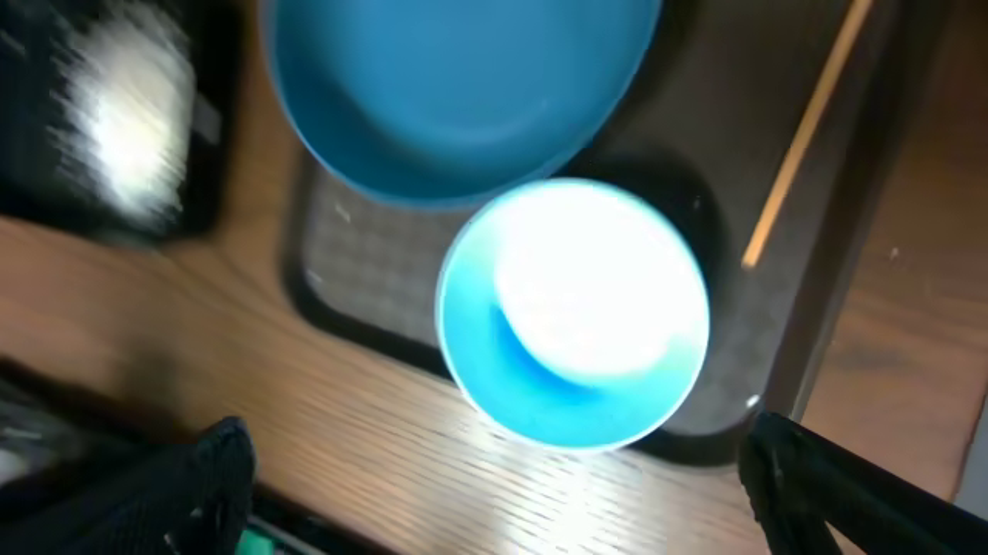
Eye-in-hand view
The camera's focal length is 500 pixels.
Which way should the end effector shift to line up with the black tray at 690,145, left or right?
Right.

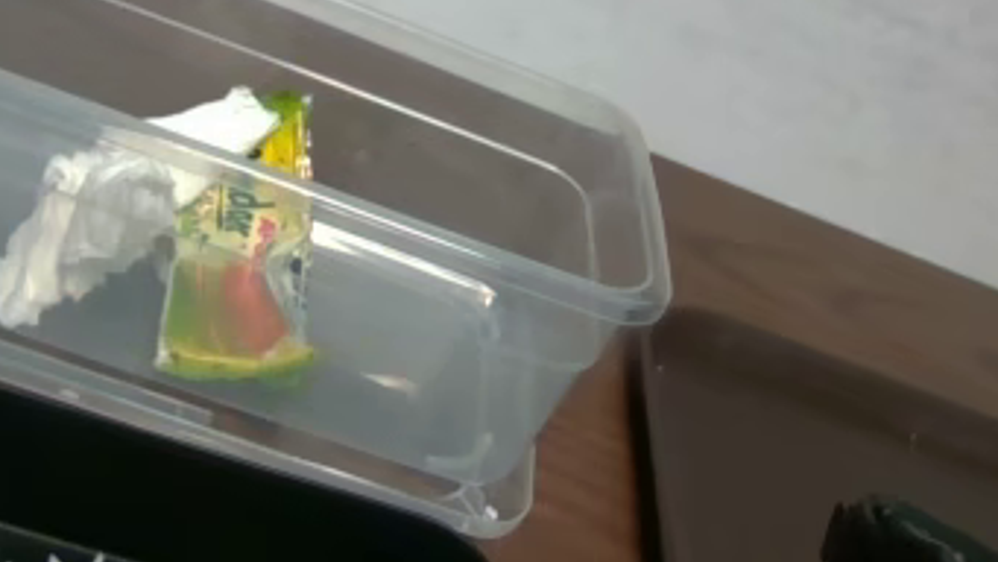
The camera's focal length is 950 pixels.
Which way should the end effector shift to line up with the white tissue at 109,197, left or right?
Left.

